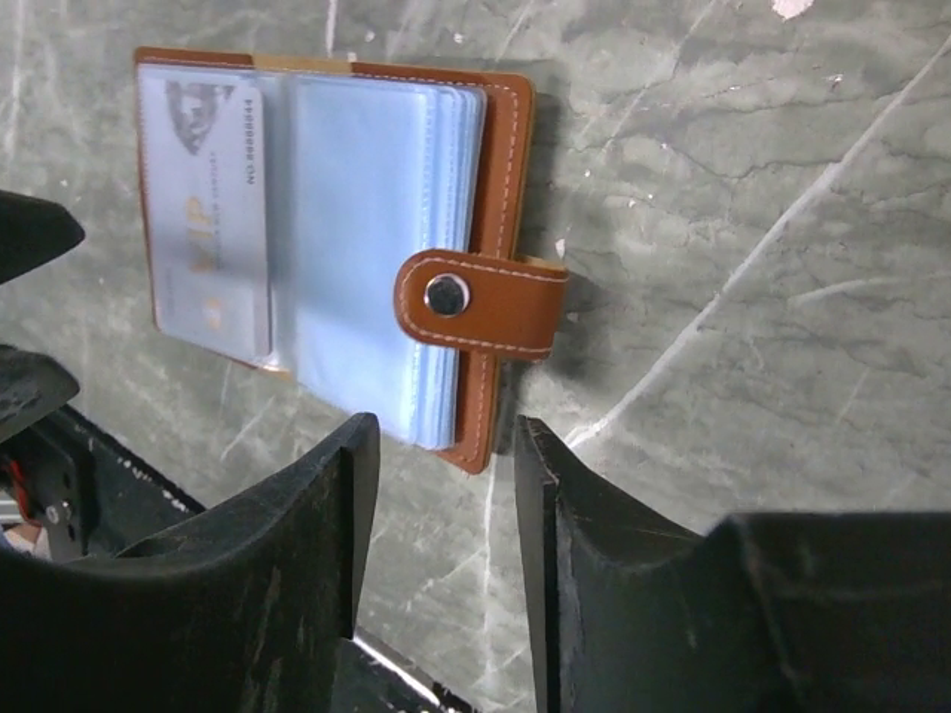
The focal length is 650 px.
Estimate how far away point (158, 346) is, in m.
0.272
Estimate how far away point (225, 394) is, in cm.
25.4
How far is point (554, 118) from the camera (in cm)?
15.3
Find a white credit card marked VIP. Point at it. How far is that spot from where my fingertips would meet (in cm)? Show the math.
Where the fingertips would meet: pixel (445, 434), depth ≈ 14.9 cm
White credit card marked VIP: pixel (202, 167), depth ≈ 20.8 cm
Forward = object depth − fingertip depth = 20.8 − 14.9 = 5.9 cm
Right of the fingertips ≈ -8.1 cm
Down from the fingertips ≈ -7.9 cm
Straight-line distance = √(forward² + right² + down²) = √(5.9² + (-8.1)² + (-7.9)²) = 12.8 cm
